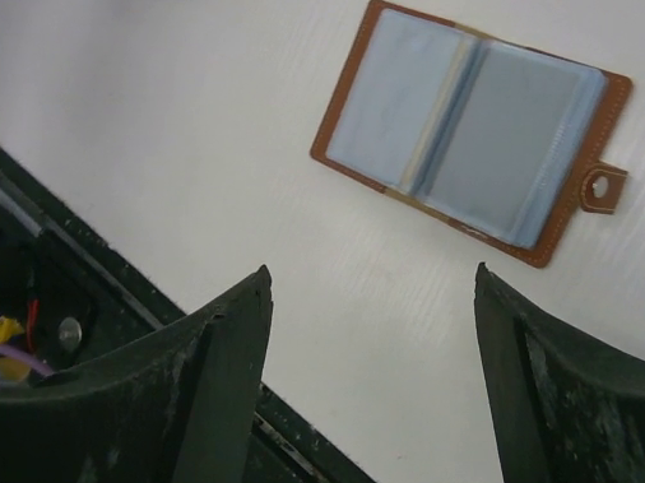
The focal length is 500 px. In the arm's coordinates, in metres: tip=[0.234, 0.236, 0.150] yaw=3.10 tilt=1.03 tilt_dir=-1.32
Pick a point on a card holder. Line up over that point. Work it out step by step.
Card holder: at (483, 130)
Where the gripper would land: (490, 276)
Offset right in the picture: about 0.003 m
Offset up in the picture: about 0.076 m
Picture right, in the arm's axes = (cos(yaw), sin(yaw)) = (cos(3.10), sin(3.10)) = (-0.999, 0.042)
Picture up, in the arm's axes = (-sin(yaw), cos(yaw)) = (-0.042, -0.999)
Move = offset right * picture right + offset up * picture up = 0.003 * (-0.999, 0.042) + 0.076 * (-0.042, -0.999) = (-0.006, -0.076) m
Target = tip + move = (0.234, 0.236) + (-0.006, -0.076) = (0.228, 0.160) m
Length of the move = sqrt((-0.006)^2 + (-0.076)^2) = 0.076 m
Lined up already (within 0.02 m)? 0.076 >= 0.02, so no
